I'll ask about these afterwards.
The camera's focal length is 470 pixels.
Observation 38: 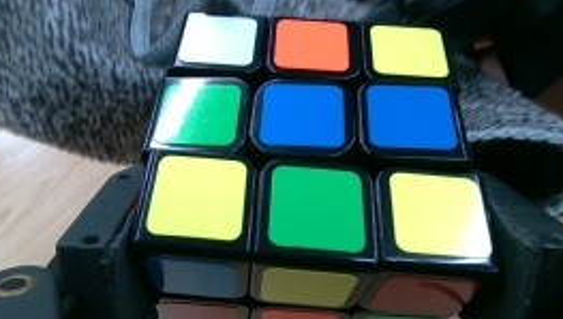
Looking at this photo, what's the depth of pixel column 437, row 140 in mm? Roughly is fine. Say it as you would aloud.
eighty-eight millimetres
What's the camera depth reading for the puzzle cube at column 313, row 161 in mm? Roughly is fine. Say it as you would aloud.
eighty-five millimetres
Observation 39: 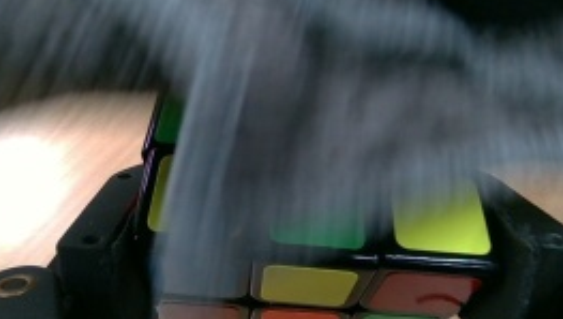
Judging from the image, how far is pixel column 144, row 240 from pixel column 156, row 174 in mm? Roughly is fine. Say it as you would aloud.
eleven millimetres
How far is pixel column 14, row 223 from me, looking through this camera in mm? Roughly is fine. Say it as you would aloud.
two hundred thirty millimetres
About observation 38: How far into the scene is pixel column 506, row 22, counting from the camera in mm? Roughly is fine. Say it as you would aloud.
one hundred thirty-six millimetres
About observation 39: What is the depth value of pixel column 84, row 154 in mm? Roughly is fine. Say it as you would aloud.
two hundred sixty millimetres
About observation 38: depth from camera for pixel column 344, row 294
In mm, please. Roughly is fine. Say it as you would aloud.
eighty-one millimetres
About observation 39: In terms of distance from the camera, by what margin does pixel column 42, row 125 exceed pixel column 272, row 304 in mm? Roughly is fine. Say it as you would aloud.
two hundred three millimetres
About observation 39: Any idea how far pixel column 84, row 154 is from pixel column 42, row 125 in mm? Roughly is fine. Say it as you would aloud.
forty-eight millimetres
